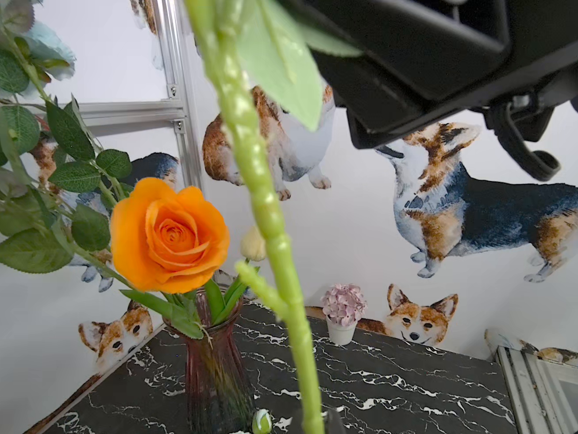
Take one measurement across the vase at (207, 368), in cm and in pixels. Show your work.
Physical size ≈ 7.4 cm
Edge pixels: (186, 371), (242, 365)
Apparent size = √((242 − 186)² + (371 − 365)²) = 56 px
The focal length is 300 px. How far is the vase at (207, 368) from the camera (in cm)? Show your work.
Depth = focal length × physical size ÷ apparent size = 300 × 7.4 ÷ 56 = 39.6 cm
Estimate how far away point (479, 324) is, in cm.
63.1
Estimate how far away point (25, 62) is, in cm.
26.9
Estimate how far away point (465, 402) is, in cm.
51.6
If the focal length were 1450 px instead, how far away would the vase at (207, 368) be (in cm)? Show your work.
Depth = focal length × physical size ÷ apparent size = 1450 × 7.4 ÷ 56 = 191.6 cm
